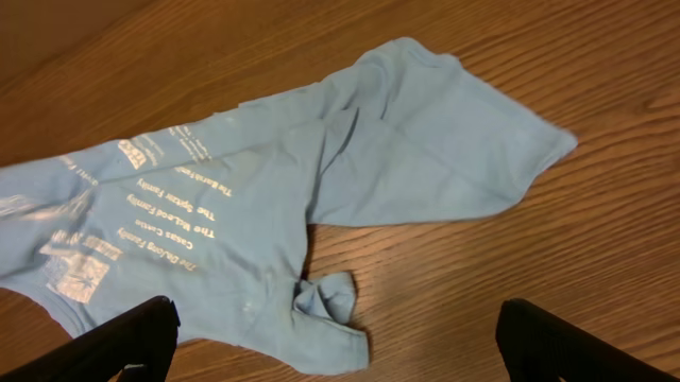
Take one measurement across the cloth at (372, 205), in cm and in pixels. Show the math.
Real size ≈ 56.7 cm
Edge pixels: (49, 312), (574, 140)
Size in the image = √((574 − 49)² + (312 − 140)²) = 552 px
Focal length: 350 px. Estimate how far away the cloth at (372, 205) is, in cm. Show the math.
Distance = focal length × real size / size in the image = 350 × 56.7 / 552 = 36.0 cm
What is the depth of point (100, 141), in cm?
41.8
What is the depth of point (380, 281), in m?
0.313
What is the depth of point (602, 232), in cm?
28.2
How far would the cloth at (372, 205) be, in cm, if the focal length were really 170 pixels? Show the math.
Distance = focal length × real size / size in the image = 170 × 56.7 / 552 = 17.5 cm
